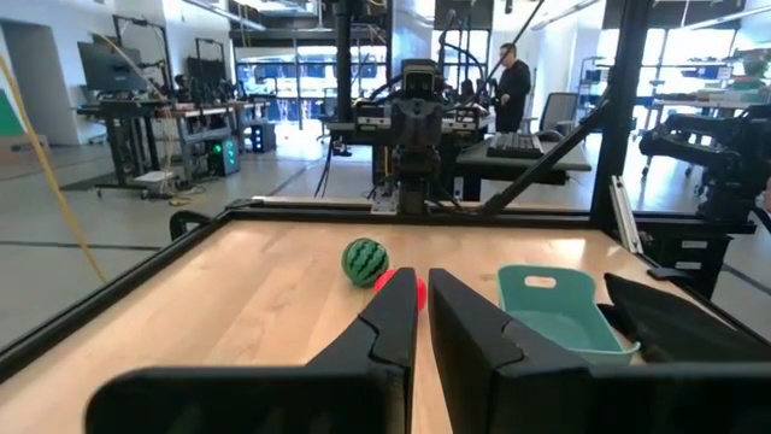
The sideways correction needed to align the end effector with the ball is 1.6 in left.
